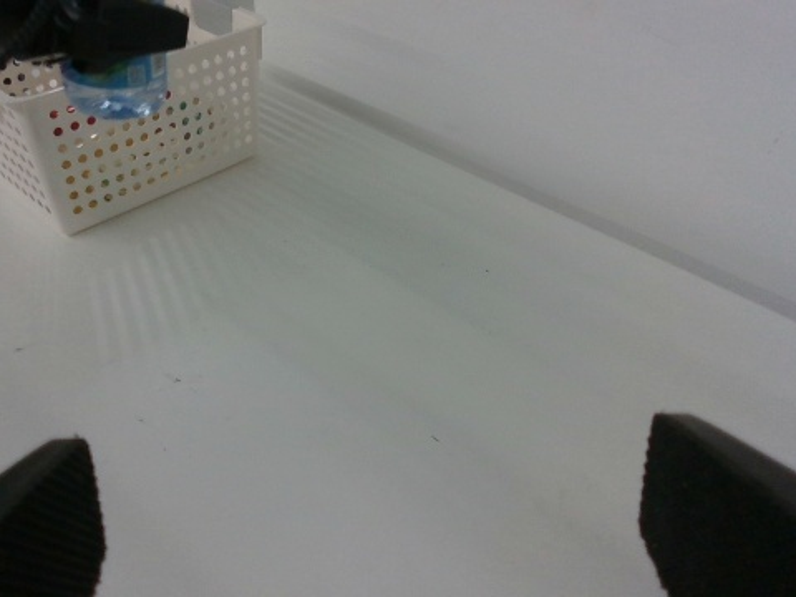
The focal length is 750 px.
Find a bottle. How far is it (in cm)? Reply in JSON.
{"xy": [120, 83], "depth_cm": 45.2}
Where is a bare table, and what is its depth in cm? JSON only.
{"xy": [393, 315], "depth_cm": 60.7}
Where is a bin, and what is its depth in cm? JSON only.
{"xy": [130, 141], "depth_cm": 69.0}
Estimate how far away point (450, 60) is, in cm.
81.2
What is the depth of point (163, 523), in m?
0.46
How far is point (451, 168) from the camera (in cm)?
79.7
